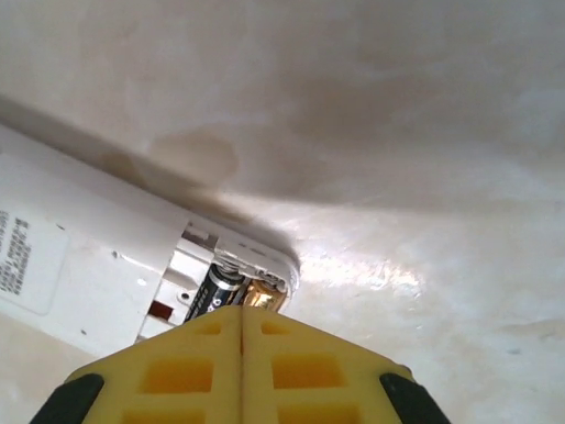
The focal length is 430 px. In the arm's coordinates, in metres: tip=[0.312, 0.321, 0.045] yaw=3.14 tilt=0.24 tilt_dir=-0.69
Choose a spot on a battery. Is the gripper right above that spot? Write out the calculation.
Battery: pixel (222, 286)
Going straight down, the gripper lands at: (257, 269)
Error right in the image ≈ -0.010 m
Error up in the image ≈ -0.005 m
Image right, in the arm's axes = (cos(yaw), sin(yaw)) = (cos(3.14), sin(3.14)) = (-1.000, 0.002)
Image up, in the arm's axes = (-sin(yaw), cos(yaw)) = (-0.002, -1.000)
Move = error right × image right + error up × image up = -0.010 × (-1.000, 0.002) + (-0.005) × (-0.002, -1.000) = (0.010, 0.005) m
Target = tip + move = (0.312, 0.321) + (0.010, 0.005) = (0.322, 0.326) m
Distance to move = √(0.010² + 0.005²) = 0.011 m
Lined up (within 0.02 m)? 0.011 < 0.02, so yes
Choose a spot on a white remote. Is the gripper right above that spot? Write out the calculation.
White remote: pixel (31, 227)
Going straight down, the gripper lands at: (257, 269)
Error right in the image ≈ -0.060 m
Error up in the image ≈ 0.012 m
Image right, in the arm's axes = (cos(yaw), sin(yaw)) = (cos(3.14), sin(3.14)) = (-1.000, 0.002)
Image up, in the arm's axes = (-sin(yaw), cos(yaw)) = (-0.002, -1.000)
Move = error right × image right + error up × image up = -0.060 × (-1.000, 0.002) + 0.012 × (-0.002, -1.000) = (0.060, -0.012) m
Target = tip + move = (0.312, 0.321) + (0.060, -0.012) = (0.372, 0.309) m
Distance to move = √(0.060² + (-0.012)²) = 0.061 m
Lined up (within 0.02 m)? 0.061 ≥ 0.02, so no
